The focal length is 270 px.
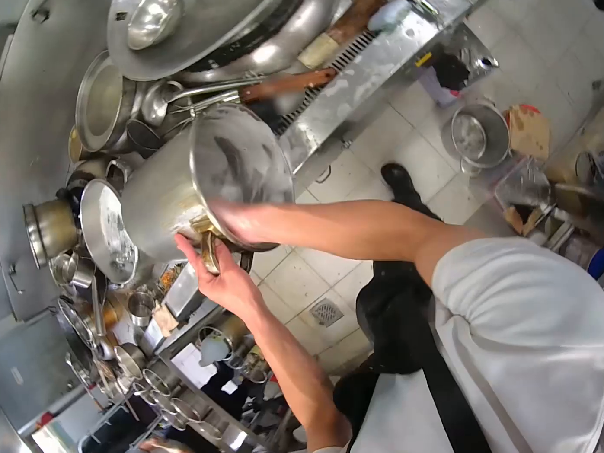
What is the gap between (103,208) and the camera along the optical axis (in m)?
0.581

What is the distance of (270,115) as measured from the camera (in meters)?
0.582

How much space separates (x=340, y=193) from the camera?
1.264 metres

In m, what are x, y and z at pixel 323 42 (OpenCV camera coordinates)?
(0.042, -0.394, 0.471)

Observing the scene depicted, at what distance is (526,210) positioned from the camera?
0.748 metres

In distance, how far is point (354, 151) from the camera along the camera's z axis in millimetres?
1194

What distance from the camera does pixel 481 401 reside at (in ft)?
0.371

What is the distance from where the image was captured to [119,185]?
1.649 feet

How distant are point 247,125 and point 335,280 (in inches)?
44.57

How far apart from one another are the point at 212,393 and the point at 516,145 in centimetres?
241.3

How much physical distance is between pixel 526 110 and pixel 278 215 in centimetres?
108.4

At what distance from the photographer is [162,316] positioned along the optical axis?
817 millimetres

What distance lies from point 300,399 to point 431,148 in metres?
1.196

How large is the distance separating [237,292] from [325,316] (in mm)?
1281

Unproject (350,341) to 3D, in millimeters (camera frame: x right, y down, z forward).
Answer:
(292, 705, 1516)

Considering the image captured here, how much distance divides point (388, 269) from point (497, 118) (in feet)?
2.807

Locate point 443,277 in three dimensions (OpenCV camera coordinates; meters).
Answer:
(0.132, 0.047, 0.223)

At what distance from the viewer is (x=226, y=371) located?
6.526 ft
